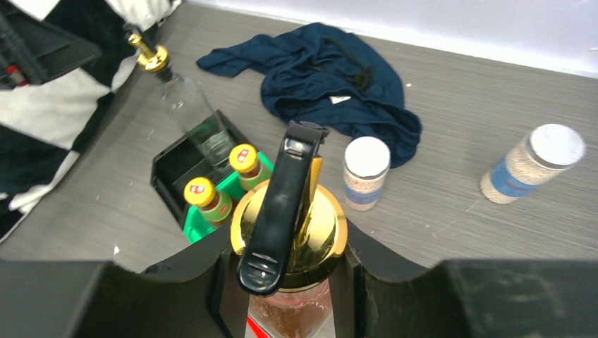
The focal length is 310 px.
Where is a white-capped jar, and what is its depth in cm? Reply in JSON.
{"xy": [548, 151], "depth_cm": 35.9}
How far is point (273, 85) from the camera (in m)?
0.599
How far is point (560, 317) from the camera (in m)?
0.030
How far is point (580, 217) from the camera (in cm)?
46.1
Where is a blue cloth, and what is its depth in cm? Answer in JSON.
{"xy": [316, 63], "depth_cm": 58.8}
